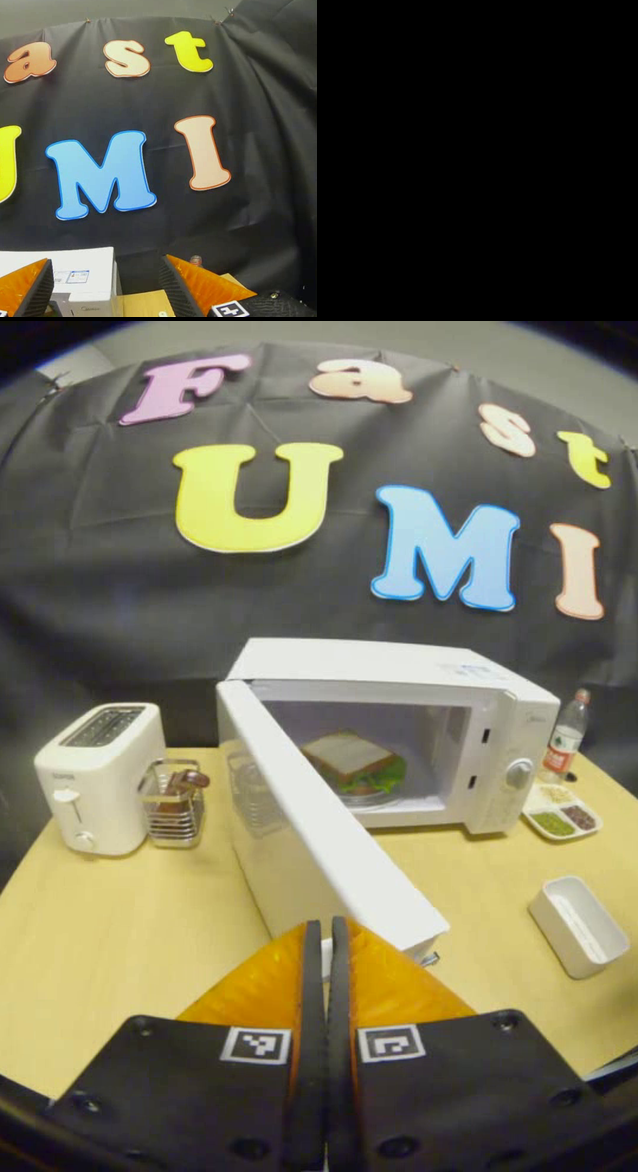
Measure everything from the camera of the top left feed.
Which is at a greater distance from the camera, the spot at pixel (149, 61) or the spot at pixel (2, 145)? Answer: The spot at pixel (149, 61).
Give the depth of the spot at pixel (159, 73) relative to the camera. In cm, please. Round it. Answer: Around 80 centimeters.
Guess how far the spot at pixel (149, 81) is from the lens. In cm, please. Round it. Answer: Around 78 centimeters.
